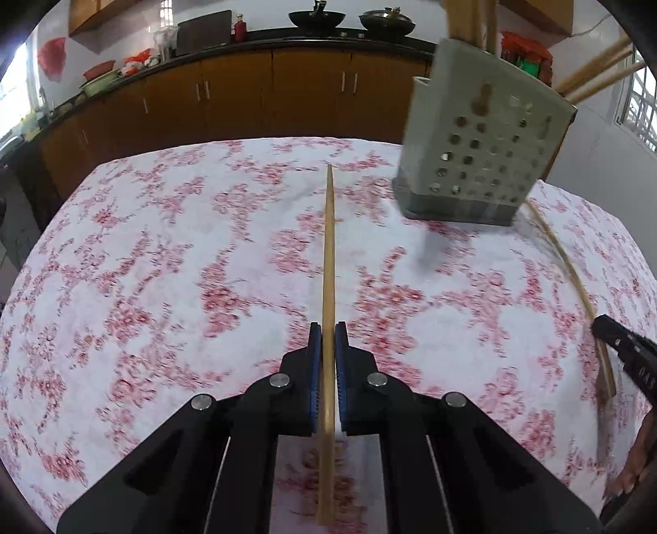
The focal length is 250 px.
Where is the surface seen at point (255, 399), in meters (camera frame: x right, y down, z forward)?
(-0.021, 0.038, 0.063)

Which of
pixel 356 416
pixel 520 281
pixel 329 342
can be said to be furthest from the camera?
pixel 520 281

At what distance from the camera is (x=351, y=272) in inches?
6.15

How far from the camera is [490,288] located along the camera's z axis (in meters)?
0.153

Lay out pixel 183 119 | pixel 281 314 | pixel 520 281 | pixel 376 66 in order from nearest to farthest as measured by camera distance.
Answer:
pixel 281 314 < pixel 520 281 < pixel 376 66 < pixel 183 119

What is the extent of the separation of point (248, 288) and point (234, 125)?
1.339 m

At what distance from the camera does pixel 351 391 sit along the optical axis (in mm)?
70

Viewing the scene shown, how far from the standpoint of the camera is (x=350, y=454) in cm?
9.1

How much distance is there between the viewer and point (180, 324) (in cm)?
12.6

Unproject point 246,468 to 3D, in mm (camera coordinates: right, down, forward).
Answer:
(-17, 44, 40)

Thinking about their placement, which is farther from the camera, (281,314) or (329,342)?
(281,314)

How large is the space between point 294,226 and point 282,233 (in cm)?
1.1

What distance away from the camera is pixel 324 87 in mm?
1006

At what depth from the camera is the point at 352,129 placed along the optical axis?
118.9cm

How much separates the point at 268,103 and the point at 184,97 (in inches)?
18.80

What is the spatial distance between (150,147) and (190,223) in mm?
1566

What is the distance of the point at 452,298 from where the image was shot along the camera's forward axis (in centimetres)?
14.7

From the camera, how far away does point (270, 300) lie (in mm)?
141

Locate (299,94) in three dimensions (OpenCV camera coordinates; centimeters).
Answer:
(-13.8, -84.7, 103.4)

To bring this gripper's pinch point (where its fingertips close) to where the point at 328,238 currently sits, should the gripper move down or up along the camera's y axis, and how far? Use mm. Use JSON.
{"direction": "up", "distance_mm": 53}

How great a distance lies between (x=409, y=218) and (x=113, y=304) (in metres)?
0.233

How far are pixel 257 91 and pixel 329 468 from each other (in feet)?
4.510

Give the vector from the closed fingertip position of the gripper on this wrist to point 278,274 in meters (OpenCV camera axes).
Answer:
(-0.030, -0.030, 0.022)

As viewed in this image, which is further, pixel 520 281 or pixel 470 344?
pixel 520 281

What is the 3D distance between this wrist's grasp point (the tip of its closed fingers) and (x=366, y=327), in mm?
21

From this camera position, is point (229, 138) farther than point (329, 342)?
Yes

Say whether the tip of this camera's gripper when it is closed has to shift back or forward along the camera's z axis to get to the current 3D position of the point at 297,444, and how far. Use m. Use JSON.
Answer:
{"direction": "back", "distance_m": 0.037}
